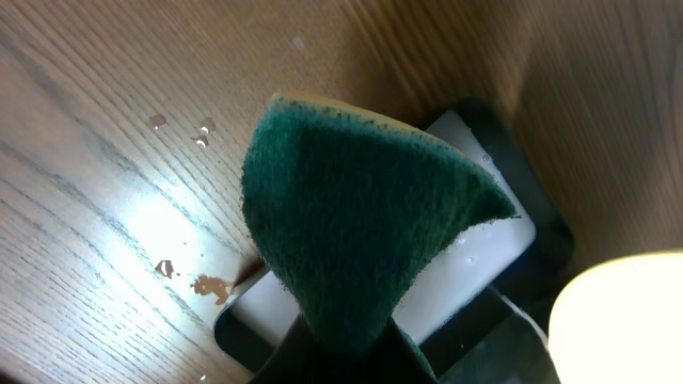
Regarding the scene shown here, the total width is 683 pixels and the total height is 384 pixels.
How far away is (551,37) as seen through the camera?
0.296m

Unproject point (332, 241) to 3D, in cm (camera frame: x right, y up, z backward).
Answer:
(-0.3, -1.0, -7.0)

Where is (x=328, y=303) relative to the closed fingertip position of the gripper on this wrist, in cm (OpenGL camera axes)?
(-0.2, 1.1, 2.4)

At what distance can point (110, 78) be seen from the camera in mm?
234

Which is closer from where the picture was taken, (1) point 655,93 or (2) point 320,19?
(2) point 320,19

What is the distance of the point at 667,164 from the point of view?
0.358 meters

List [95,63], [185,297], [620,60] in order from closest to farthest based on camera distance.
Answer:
[95,63] → [185,297] → [620,60]

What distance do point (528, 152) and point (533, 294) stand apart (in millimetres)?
149

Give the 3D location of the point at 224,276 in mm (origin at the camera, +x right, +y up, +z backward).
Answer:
(-99, -69, -285)

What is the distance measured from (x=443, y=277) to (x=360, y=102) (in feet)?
0.593

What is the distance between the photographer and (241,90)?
0.833 feet

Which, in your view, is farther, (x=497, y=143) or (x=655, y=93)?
(x=655, y=93)

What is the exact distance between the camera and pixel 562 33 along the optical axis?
29.7cm

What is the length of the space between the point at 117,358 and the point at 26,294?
0.084 m

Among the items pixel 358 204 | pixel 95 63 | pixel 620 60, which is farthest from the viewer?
pixel 620 60

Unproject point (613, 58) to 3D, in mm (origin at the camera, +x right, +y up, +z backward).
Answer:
(245, 123, -313)

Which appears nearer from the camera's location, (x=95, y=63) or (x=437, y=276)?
(x=95, y=63)

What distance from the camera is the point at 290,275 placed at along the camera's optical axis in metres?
0.074

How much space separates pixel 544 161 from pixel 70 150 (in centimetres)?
39.0

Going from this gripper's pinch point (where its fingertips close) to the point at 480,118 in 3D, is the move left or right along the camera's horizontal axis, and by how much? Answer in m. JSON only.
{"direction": "right", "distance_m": 0.114}

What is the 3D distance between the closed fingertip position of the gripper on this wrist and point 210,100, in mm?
209

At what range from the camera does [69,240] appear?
0.254 metres

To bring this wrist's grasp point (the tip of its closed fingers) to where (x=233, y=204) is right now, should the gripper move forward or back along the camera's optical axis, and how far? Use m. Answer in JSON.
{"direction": "forward", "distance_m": 0.178}

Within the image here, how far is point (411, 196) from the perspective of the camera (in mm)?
70

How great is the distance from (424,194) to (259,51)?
0.221 metres

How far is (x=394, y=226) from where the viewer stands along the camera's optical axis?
70 millimetres

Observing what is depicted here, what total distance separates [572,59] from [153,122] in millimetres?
351
